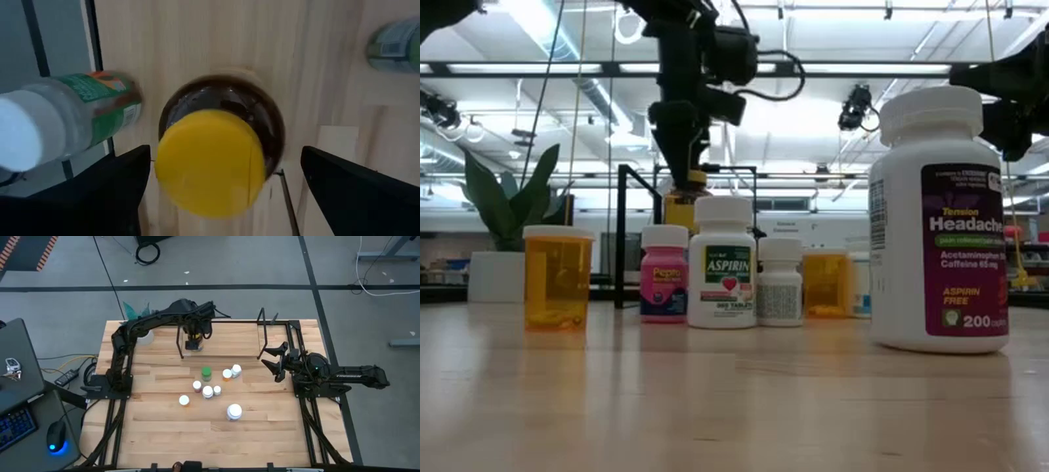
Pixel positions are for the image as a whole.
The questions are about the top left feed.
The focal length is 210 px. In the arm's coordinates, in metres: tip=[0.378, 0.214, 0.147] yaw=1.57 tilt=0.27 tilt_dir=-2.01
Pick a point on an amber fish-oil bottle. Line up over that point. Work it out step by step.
Amber fish-oil bottle: pixel (220, 154)
Going straight down, the gripper lands at: (231, 156)
Offset right in the image ~ 0.001 m
Offset up in the image ~ 0.014 m
Image right, in the arm's axes = (cos(yaw), sin(yaw)) = (cos(1.57), sin(1.57)) = (0.001, 1.000)
Image up, in the arm's axes = (-sin(yaw), cos(yaw)) = (-1.000, 0.001)
Move = offset right * image right + offset up * image up = 0.001 * (0.001, 1.000) + 0.014 * (-1.000, 0.001) = (-0.014, 0.001) m
Goal = tip + move = (0.378, 0.214) + (-0.014, 0.001) = (0.364, 0.215) m
Length of the move = sqrt((-0.014)**2 + 0.001**2) = 0.014 m
Lined up before moving (within 0.02 m)? 0.014 < 0.02, so yes
